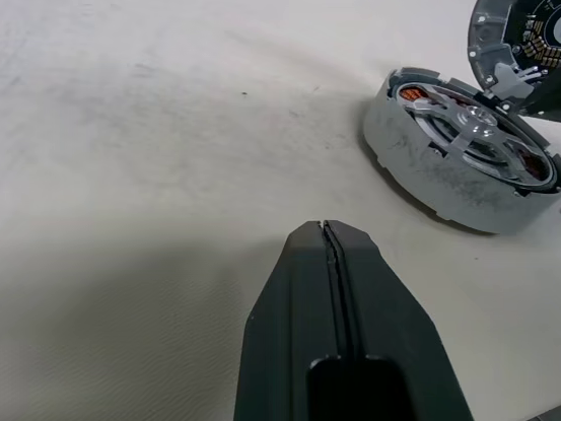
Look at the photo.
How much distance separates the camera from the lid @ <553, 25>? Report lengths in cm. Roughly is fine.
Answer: 17
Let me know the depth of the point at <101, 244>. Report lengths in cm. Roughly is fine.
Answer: 11
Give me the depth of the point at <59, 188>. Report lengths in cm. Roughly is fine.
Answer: 12
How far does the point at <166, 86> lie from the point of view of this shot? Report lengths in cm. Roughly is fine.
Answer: 16
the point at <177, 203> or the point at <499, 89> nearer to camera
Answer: point at <177, 203>
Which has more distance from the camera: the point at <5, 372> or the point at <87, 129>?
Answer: point at <87, 129>
